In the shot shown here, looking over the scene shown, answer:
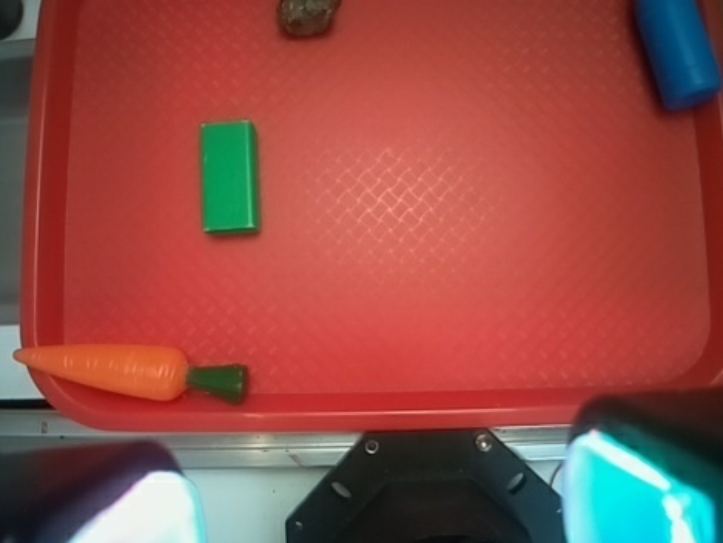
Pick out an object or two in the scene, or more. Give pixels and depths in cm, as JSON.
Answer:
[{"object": "carrot", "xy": [121, 369], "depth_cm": 25.7}]

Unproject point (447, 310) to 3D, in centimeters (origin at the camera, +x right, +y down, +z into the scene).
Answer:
(4.7, 2.1, 27.8)

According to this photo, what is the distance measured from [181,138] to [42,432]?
0.590 ft

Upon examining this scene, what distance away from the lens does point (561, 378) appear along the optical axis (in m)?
0.272

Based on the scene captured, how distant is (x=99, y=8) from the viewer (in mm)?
307

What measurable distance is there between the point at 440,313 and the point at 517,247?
0.057 meters

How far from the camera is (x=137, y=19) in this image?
1.002 feet

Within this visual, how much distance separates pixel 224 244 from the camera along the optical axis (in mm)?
286

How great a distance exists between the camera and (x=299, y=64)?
29.8cm

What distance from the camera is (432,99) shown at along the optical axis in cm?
29.3

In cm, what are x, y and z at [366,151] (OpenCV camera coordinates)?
(0.2, -6.7, 29.0)

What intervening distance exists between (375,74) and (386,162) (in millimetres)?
53

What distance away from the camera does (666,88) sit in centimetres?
27.7

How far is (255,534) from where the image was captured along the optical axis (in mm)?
271

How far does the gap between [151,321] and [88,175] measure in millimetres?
93
